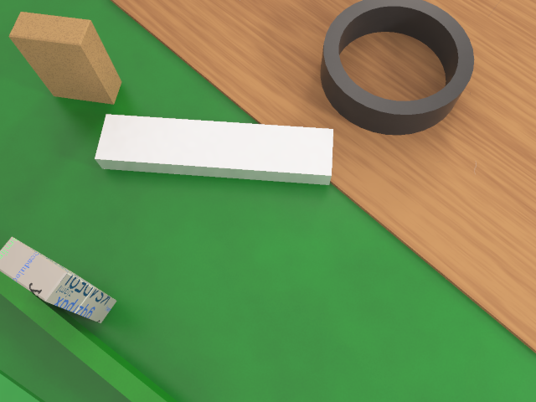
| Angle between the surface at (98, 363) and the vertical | 90 deg |
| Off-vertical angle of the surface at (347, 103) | 0 deg |
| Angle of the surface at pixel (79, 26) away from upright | 90 deg |
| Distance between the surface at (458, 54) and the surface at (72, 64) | 0.241 metres |
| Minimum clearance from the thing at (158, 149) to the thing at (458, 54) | 0.019 metres |
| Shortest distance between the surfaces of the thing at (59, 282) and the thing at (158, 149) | 0.067 metres |
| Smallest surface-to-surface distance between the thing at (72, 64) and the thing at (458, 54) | 0.138 metres |
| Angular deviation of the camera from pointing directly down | 23 deg |
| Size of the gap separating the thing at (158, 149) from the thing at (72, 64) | 0.018 metres |
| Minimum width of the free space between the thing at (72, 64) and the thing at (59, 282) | 0.117 metres |
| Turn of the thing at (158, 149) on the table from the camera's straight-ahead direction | 82 deg |
